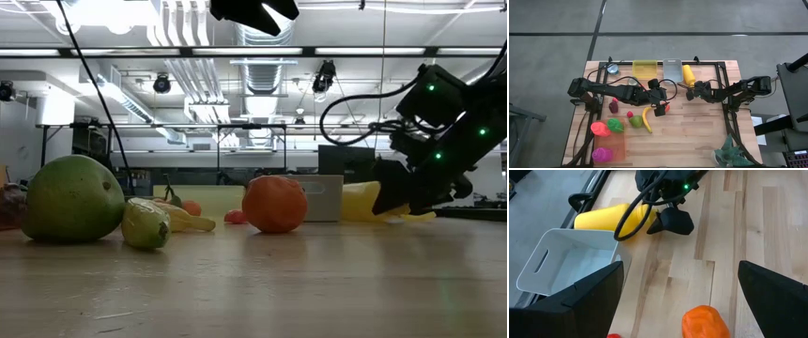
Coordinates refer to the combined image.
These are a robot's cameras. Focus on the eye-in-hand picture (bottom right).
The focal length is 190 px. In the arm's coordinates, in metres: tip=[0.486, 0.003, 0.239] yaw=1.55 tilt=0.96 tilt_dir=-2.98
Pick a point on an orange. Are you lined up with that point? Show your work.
Orange: pixel (706, 322)
Spot straight below the gripper: (706, 321)
Error right in the picture ≈ -0.002 m
Error up in the picture ≈ -0.001 m
Picture right, in the arm's axes = (cos(yaw), sin(yaw)) = (cos(1.55), sin(1.55)) = (0.021, 1.000)
Picture up, in the arm's axes = (-sin(yaw), cos(yaw)) = (-1.000, 0.021)
Move = error right × picture right + error up × picture up = -0.002 × (0.021, 1.000) + (-0.001) × (-1.000, 0.021) = (0.001, -0.002) m
Target = tip + move = (0.486, 0.003) + (0.001, -0.002) = (0.487, 0.001) m
Length of the move = √(0.001² + (-0.002)²) = 0.002 m
Lined up (within 0.02 m)? 0.002 < 0.02, so yes
